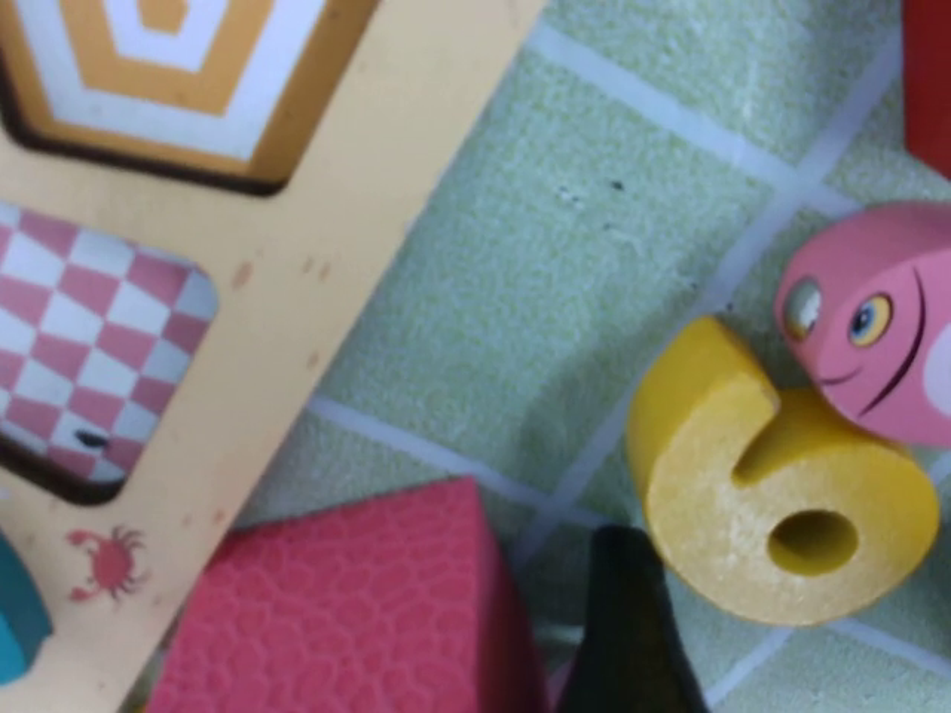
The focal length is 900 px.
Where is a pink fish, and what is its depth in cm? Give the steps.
Location: (864, 297)
Edge pixels: (862, 213), (862, 427)
Span in the image = 427 - 213 = 214 px
Actual span ≈ 2.1 cm
Depth = focal length * actual span / span in the image = 900 * 2.1 / 214 = 8.8 cm
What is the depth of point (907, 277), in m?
0.08
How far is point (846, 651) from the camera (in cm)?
13.0
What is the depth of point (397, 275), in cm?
9.7
